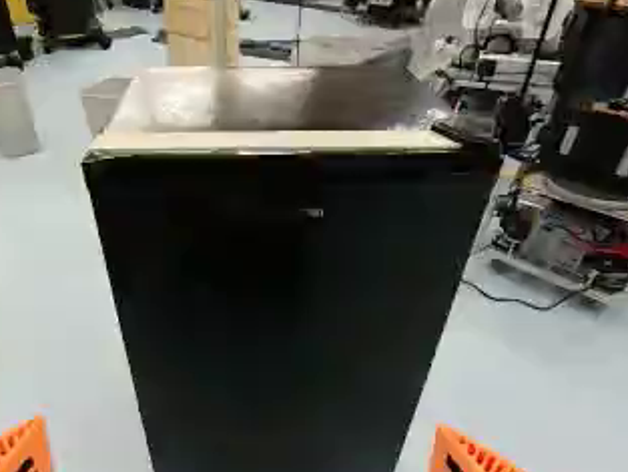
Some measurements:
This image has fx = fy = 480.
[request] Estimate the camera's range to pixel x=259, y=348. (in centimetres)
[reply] 67.7 centimetres
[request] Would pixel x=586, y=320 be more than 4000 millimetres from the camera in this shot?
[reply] No
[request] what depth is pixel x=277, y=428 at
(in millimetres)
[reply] 775 millimetres
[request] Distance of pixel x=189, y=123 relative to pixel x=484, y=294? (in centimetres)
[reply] 138.7 centimetres
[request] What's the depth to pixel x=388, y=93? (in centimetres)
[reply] 79.1 centimetres
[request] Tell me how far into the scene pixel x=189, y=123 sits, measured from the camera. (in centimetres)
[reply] 64.7 centimetres
